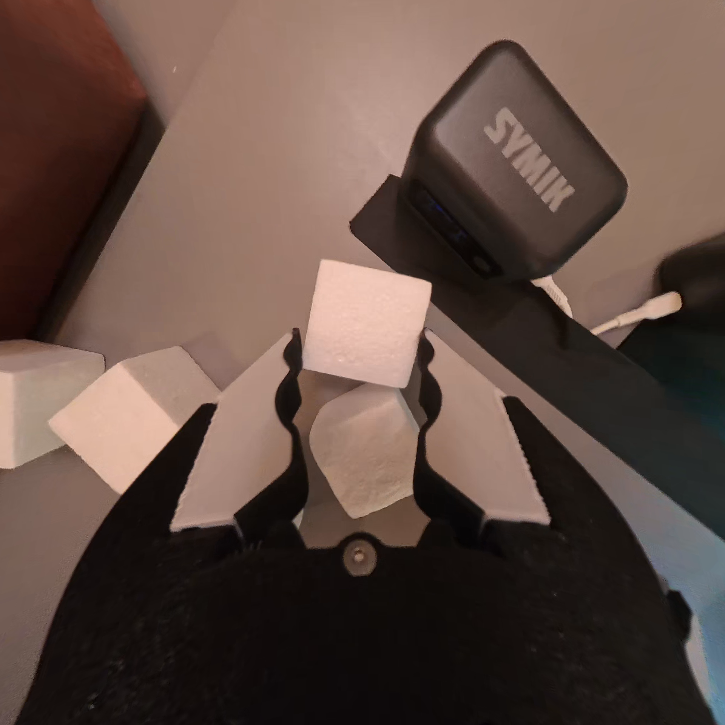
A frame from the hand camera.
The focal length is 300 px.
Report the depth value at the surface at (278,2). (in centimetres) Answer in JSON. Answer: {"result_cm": 14.8}
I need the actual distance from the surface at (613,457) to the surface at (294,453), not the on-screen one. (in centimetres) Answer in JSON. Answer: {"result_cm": 21.8}
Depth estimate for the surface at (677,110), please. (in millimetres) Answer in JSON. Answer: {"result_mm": 154}
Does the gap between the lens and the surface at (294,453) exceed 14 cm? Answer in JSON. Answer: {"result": false}
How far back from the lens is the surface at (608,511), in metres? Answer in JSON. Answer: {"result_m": 0.063}
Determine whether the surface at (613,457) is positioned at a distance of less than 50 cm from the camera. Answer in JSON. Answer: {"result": true}
